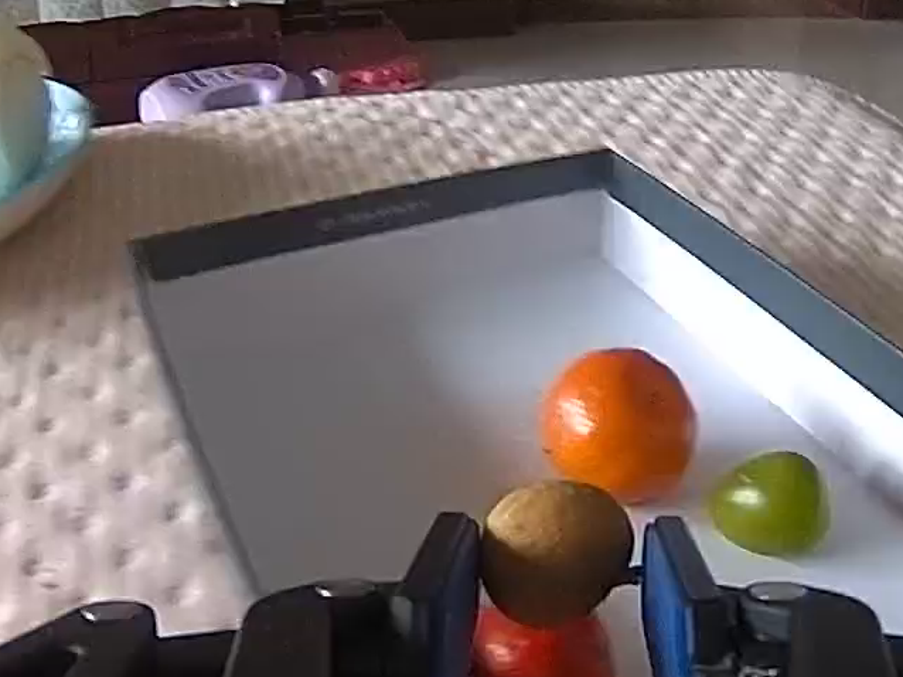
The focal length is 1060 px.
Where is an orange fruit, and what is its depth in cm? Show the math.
Position in the image: (616, 412)
Edge pixels: (549, 390), (691, 450)
Size in pixels = √((691 - 549)² + (450 - 390)²) = 154 px
Physical size ≈ 3.9 cm
Distance from the camera = focal length × physical size / size in pixels = 1060 × 3.9 / 154 = 26.8 cm
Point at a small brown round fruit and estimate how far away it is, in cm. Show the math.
Position in the image: (561, 541)
Edge pixels: (557, 480), (557, 625)
Size in pixels = 625 - 480 = 145 px
Physical size ≈ 2.1 cm
Distance from the camera = focal length × physical size / size in pixels = 1060 × 2.1 / 145 = 15.4 cm
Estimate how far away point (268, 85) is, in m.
1.66
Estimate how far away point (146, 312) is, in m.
0.27
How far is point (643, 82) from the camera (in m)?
0.58
